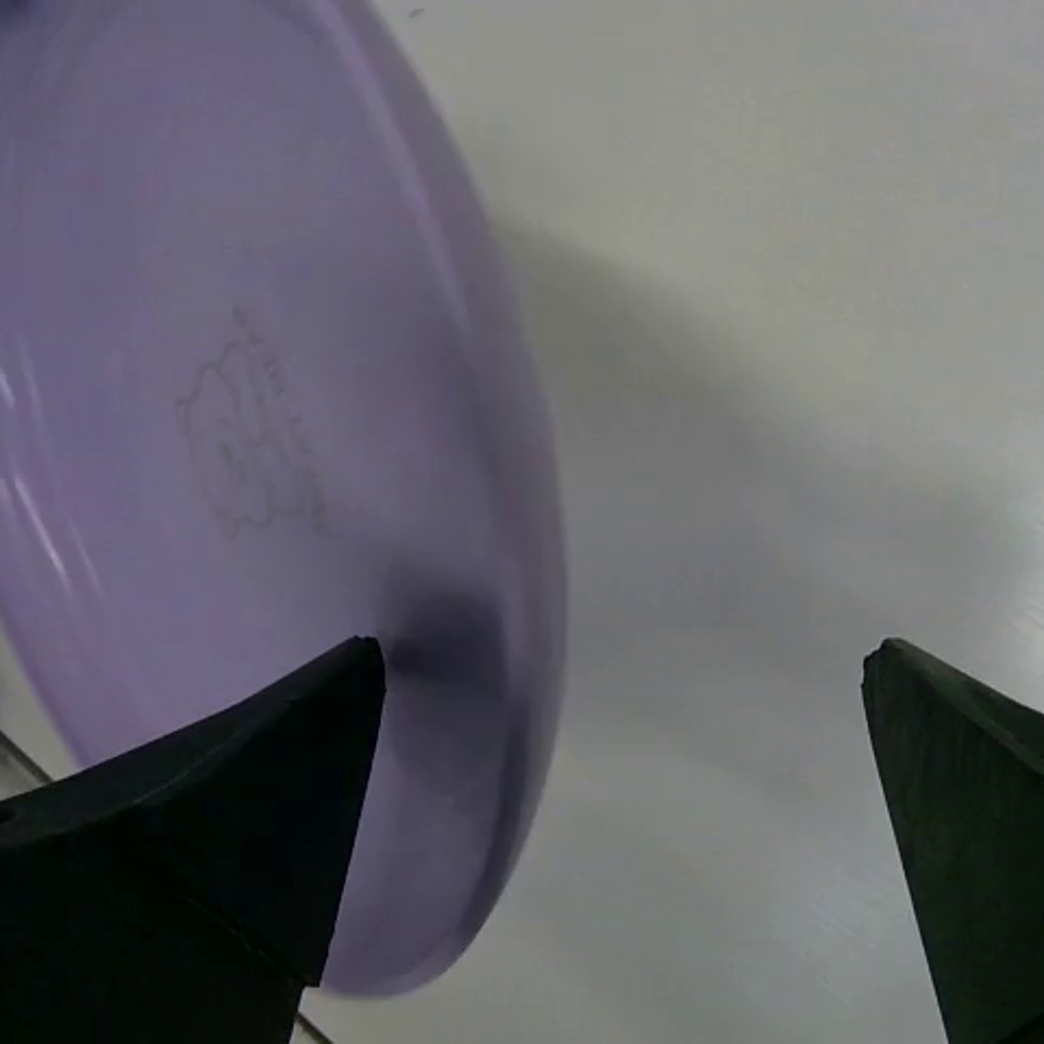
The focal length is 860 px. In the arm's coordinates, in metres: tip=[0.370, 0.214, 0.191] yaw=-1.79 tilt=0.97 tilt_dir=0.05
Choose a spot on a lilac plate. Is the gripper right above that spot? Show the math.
Lilac plate: pixel (240, 425)
Where the gripper would land: (813, 614)
Offset right in the image ≈ -0.072 m
Offset up in the image ≈ 0.042 m
Image right, in the arm's axes = (cos(yaw), sin(yaw)) = (cos(-1.79), sin(-1.79)) = (-0.217, -0.976)
Image up, in the arm's axes = (-sin(yaw), cos(yaw)) = (0.976, -0.217)
Move = offset right × image right + offset up × image up = -0.072 × (-0.217, -0.976) + 0.042 × (0.976, -0.217) = (0.057, 0.061) m
New position = tip + move = (0.370, 0.214) + (0.057, 0.061) = (0.427, 0.275) m
Distance to move = √(0.057² + 0.061²) = 0.083 m
Lined up (within 0.02 m)? 0.083 ≥ 0.02, so no
